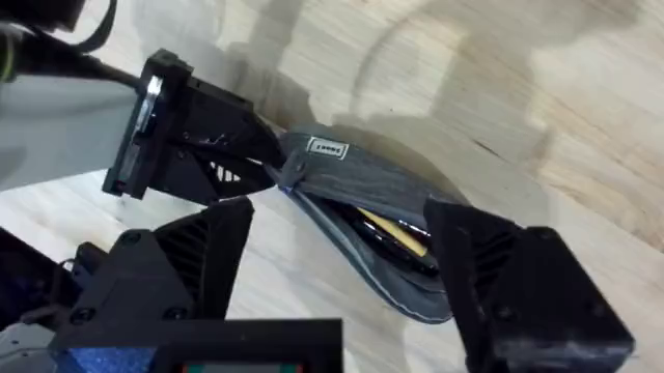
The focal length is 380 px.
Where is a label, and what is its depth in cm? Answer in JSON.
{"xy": [324, 146], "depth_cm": 34.8}
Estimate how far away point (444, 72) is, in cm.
33.9
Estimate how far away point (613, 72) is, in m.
0.307
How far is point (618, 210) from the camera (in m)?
0.339
